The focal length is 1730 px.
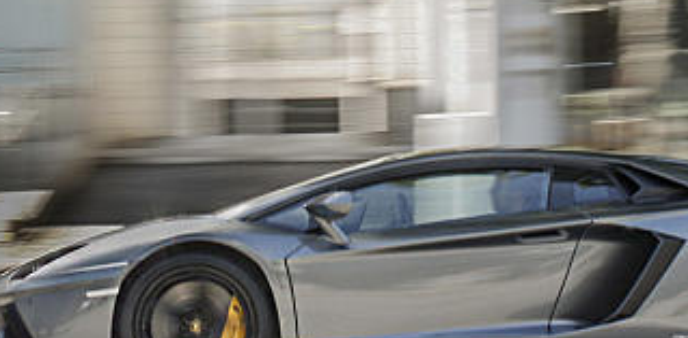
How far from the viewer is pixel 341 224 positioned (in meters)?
6.44

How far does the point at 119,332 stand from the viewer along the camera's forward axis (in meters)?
6.44

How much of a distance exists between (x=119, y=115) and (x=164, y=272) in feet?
25.2

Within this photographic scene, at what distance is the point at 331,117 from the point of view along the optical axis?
14111mm

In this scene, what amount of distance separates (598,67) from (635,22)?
597mm

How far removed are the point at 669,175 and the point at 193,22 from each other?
8.10m

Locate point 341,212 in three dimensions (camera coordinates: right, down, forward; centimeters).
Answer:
(-1, 16, 642)

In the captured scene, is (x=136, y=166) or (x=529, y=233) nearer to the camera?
(x=529, y=233)

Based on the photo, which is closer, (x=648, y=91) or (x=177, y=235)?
(x=177, y=235)

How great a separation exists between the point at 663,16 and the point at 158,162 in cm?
411

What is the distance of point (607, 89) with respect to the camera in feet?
44.0

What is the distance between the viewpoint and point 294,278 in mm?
6332

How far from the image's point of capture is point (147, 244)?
21.2 feet

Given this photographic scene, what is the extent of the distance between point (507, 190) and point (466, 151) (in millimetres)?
290

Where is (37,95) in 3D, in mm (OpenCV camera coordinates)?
(-2387, -572, 13516)

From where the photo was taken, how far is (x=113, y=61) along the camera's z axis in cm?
1403

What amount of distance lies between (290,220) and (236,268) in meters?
0.28

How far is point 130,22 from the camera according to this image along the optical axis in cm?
1404

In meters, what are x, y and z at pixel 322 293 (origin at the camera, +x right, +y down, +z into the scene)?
(-0.08, 0.46, 6.32)

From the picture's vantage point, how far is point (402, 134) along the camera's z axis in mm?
14007

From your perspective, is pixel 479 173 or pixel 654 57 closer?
pixel 479 173
